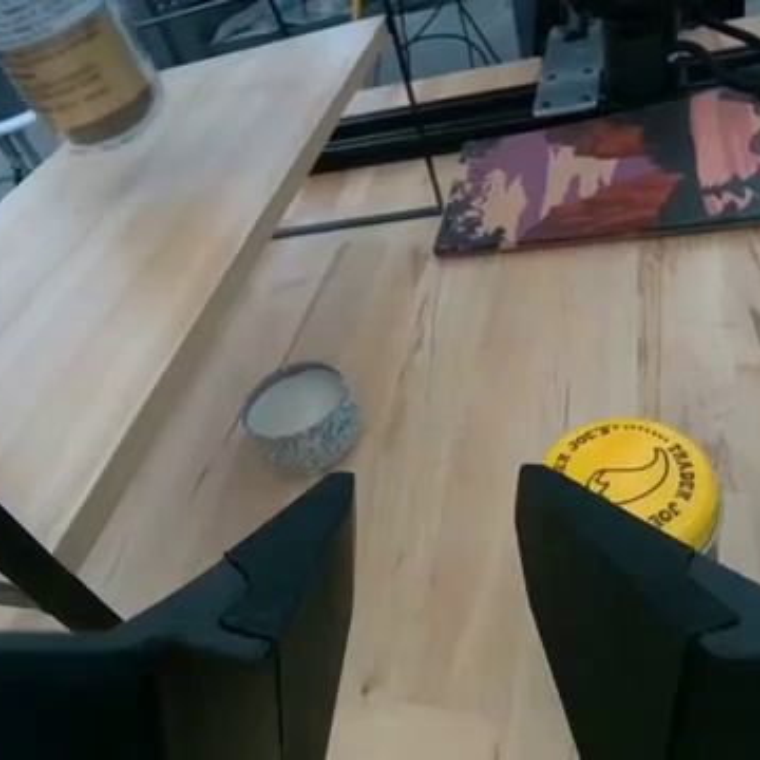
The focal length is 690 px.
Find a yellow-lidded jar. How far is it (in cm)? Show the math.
Position in the image: (634, 461)
Edge pixels: (576, 429), (720, 509)
Apparent size = √((720 - 576)² + (509 - 429)²) = 165 px
True size ≈ 4.3 cm
Distance = focal length × true size / apparent size = 690 × 4.3 / 165 = 18.0 cm
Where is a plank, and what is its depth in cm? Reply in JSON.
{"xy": [28, 351], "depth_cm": 25.2}
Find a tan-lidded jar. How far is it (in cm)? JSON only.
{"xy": [85, 81], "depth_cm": 27.6}
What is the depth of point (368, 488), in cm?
35.1
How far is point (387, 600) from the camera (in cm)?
30.2
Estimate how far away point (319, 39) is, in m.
0.43
